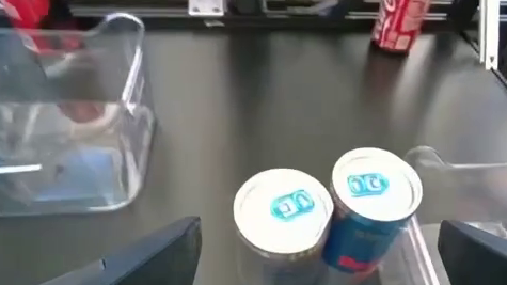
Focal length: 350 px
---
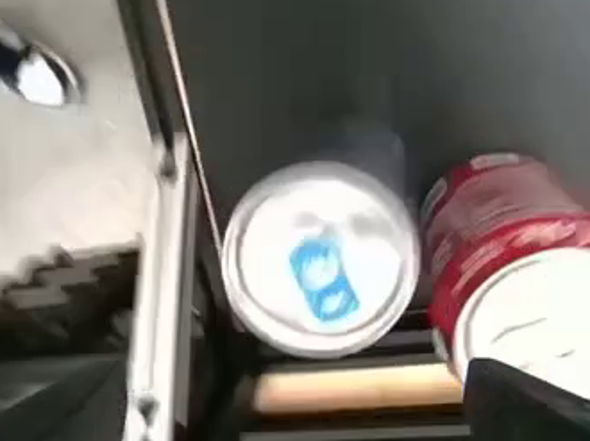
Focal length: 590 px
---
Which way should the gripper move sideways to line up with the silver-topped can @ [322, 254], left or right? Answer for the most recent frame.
right
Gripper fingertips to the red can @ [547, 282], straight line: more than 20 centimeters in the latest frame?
no
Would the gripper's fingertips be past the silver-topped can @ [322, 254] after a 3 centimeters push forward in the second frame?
no
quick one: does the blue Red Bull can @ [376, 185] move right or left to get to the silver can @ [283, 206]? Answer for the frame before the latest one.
left
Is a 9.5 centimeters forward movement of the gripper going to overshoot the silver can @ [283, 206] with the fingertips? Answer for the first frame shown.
yes
